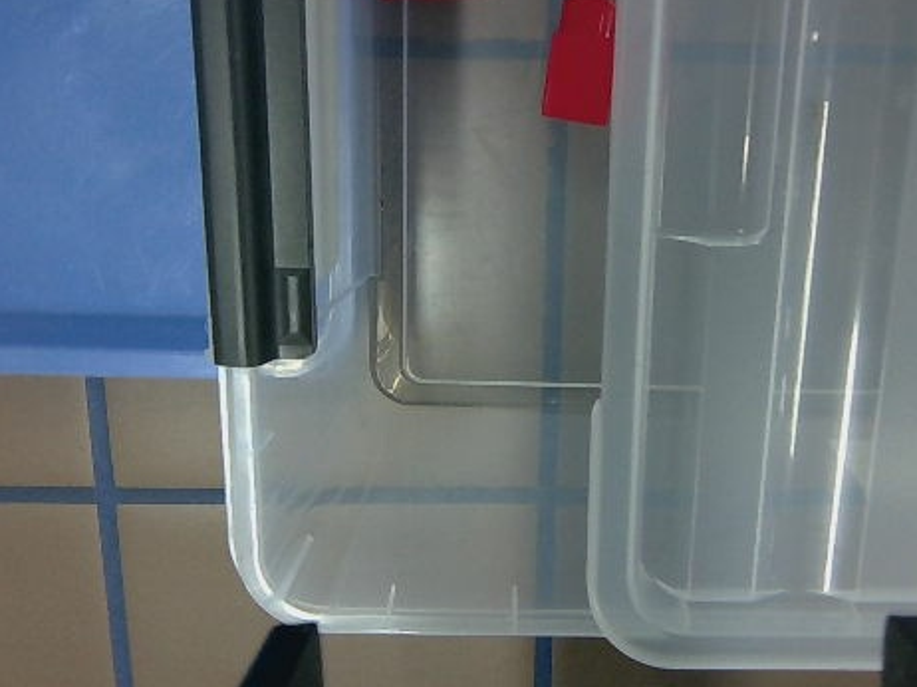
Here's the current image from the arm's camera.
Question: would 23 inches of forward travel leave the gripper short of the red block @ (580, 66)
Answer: no

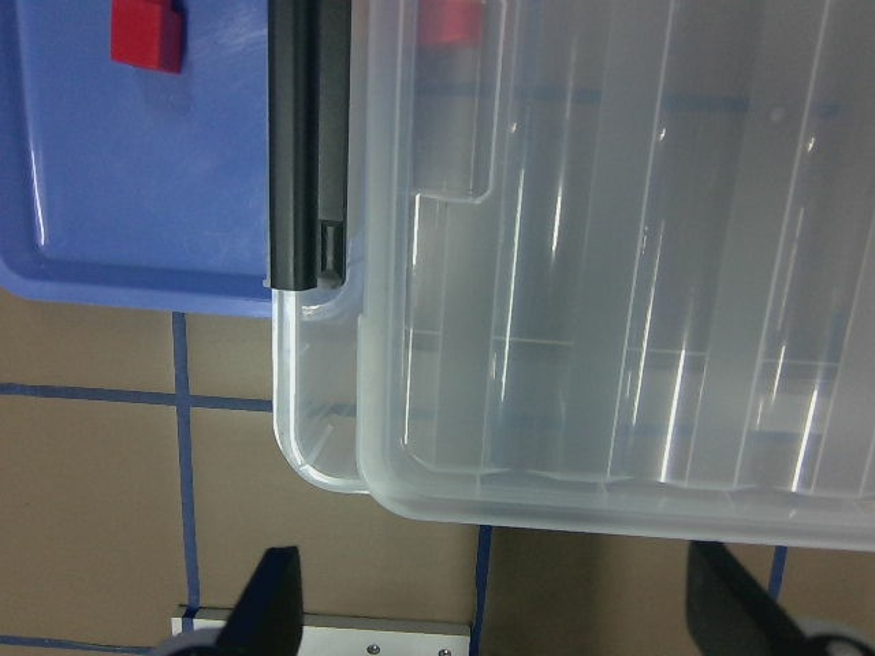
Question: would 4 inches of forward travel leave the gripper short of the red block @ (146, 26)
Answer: yes

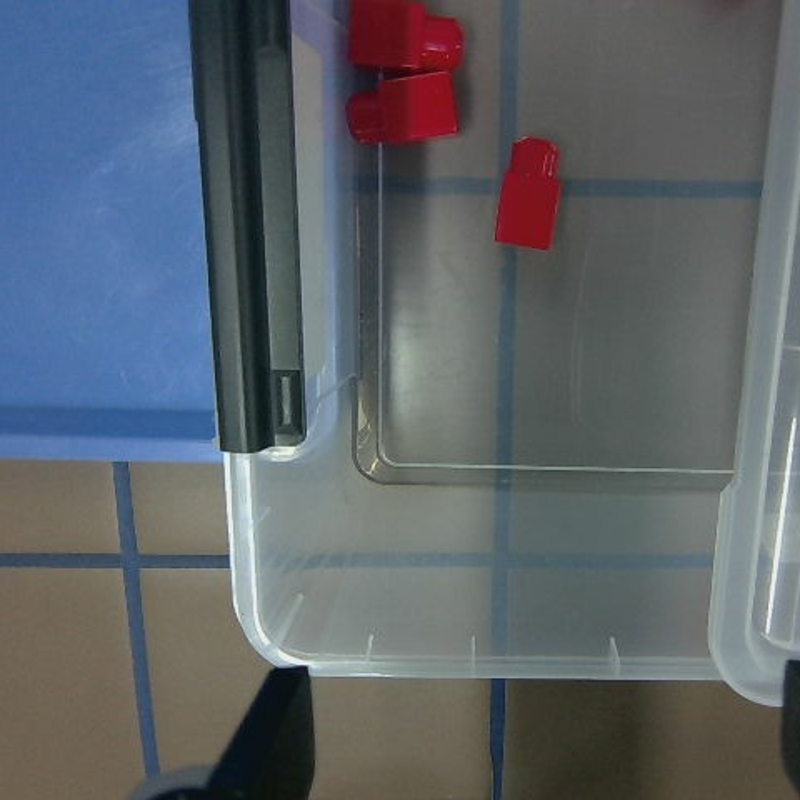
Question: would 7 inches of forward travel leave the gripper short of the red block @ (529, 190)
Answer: yes

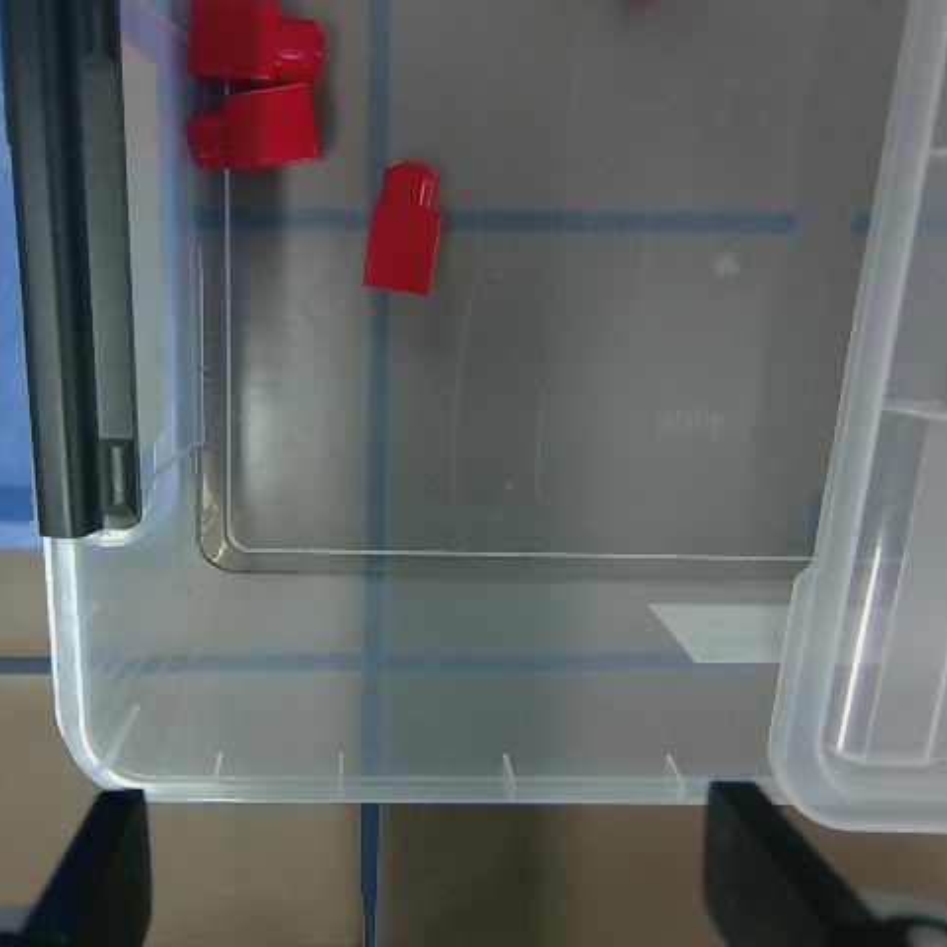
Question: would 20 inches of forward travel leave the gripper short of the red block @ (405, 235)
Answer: no

